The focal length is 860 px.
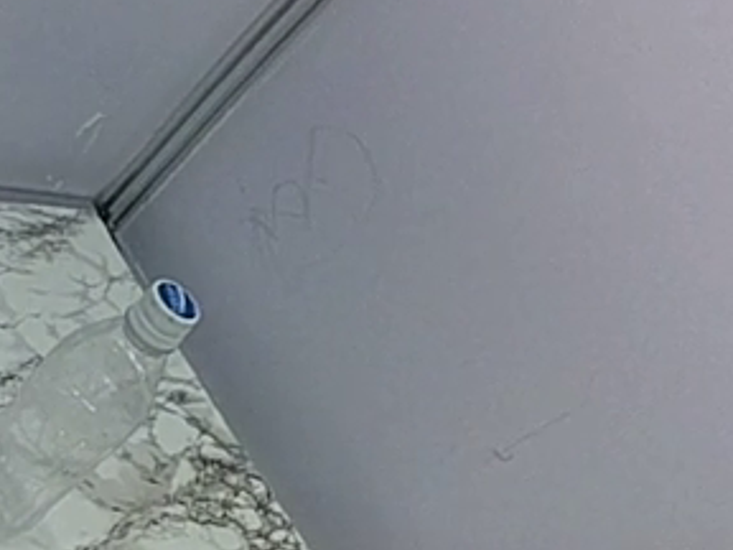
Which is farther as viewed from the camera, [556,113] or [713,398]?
[556,113]

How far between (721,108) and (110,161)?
1.930ft

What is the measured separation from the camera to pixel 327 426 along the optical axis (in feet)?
2.631

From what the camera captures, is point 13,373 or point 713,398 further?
point 713,398

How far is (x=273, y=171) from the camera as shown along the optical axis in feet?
2.755

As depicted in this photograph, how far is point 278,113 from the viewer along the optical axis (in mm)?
838

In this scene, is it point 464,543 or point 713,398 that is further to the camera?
point 464,543

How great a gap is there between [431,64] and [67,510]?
49.1 centimetres

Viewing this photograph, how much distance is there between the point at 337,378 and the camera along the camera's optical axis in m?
0.799

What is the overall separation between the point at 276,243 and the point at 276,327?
8.2 cm

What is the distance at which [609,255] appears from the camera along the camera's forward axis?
2.274ft

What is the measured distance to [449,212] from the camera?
757 millimetres

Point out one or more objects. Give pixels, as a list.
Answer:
- clear bottle [47,431]

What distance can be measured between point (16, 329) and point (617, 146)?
510 millimetres

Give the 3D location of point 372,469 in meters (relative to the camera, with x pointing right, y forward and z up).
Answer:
(0.007, 0.779, -0.179)

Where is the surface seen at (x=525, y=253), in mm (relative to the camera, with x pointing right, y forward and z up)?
(136, 726, 18)

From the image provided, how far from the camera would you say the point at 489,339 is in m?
0.736

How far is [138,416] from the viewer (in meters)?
0.444
